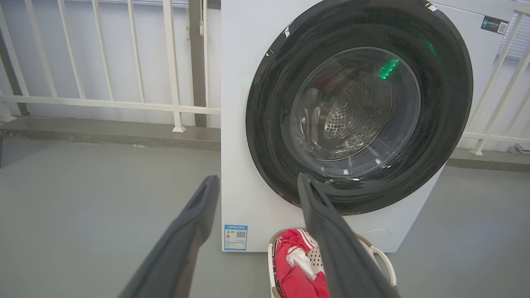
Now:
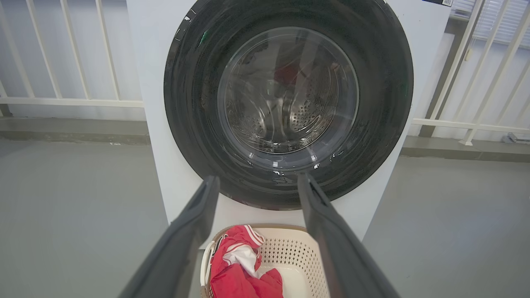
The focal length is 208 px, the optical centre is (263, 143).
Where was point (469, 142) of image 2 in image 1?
[480, 152]
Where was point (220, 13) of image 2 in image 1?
[313, 33]
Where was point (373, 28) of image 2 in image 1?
[444, 53]
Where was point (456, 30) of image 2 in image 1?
hidden
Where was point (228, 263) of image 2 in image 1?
[291, 265]
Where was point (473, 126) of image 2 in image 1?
[484, 137]
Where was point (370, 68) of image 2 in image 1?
[435, 86]
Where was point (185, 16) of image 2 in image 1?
[279, 34]
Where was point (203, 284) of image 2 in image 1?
[273, 285]
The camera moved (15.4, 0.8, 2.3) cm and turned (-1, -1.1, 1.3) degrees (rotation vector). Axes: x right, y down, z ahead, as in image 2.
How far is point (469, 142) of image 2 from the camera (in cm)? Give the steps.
Match in image 1: (480, 152)
Lens distortion: too large to triangulate
Depth ≈ 124.7 cm
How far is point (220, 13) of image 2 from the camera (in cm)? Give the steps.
Match in image 1: (313, 33)
Lens distortion: small
With the camera's turn undone = (313, 33) rotated by (1, 1.1, -1.3) degrees = (315, 27)
Parallax in x = 315 - 220 = 95 px
Pixels from centre = 315 - 263 = 52 px
Depth = (focal length * move right - pixels from centre * move ahead) / parallax = (208 * 15.4 - 52 * 2.3) / 95 = (3203.2 - 119.6) / 95 = 3083.6 / 95 = 32.5 cm
